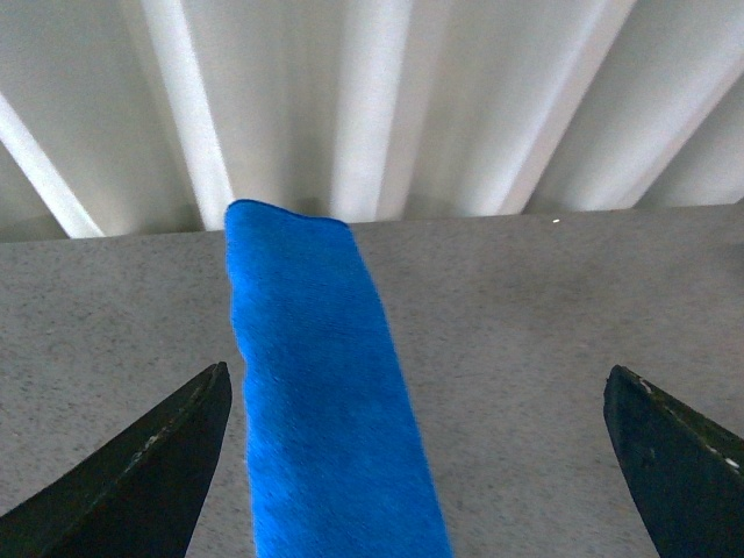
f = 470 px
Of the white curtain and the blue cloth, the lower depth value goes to the blue cloth.
